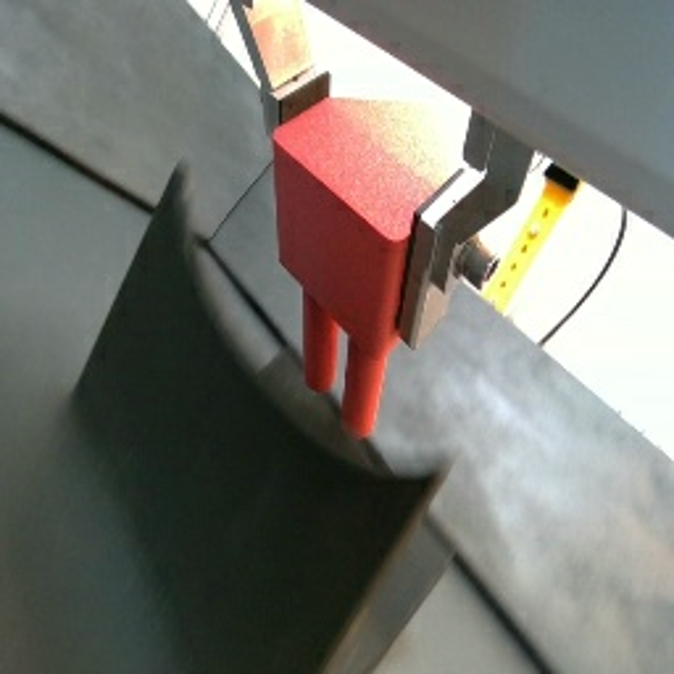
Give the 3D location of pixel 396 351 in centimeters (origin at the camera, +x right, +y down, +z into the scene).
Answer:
(6.3, 0.8, 38.8)

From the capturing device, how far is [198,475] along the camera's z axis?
117mm

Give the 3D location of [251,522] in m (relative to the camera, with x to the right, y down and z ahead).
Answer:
(-0.020, 0.035, 0.105)

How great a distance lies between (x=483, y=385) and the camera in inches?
14.60

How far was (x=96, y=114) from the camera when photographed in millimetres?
365

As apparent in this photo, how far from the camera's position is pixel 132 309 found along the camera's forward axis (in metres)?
0.145

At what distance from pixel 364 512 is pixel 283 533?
22 millimetres

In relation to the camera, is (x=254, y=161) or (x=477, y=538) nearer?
(x=477, y=538)

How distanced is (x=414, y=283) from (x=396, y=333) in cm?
1.7

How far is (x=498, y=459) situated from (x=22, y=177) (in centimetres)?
37.4

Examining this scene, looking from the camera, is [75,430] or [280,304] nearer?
[75,430]

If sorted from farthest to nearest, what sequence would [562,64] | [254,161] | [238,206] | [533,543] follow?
[254,161] > [238,206] > [533,543] > [562,64]

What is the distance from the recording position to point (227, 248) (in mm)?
470

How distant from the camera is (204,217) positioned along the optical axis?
46.9 centimetres

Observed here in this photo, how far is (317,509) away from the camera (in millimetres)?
96

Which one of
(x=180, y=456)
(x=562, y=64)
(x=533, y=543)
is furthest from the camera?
(x=533, y=543)

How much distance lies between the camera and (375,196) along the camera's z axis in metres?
0.113

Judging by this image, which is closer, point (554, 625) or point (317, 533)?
point (317, 533)

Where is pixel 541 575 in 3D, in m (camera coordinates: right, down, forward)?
(0.146, 0.122, 0.281)

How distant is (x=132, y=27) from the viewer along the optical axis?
15.89 inches

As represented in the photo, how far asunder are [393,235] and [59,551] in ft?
0.350

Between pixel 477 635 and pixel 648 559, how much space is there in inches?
5.98
